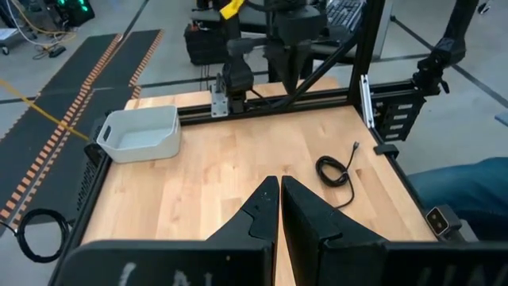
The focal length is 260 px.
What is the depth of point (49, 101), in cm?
244.2
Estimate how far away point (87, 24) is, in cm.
386.6
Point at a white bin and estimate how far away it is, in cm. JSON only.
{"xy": [140, 135], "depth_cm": 74.7}
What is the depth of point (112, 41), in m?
3.35
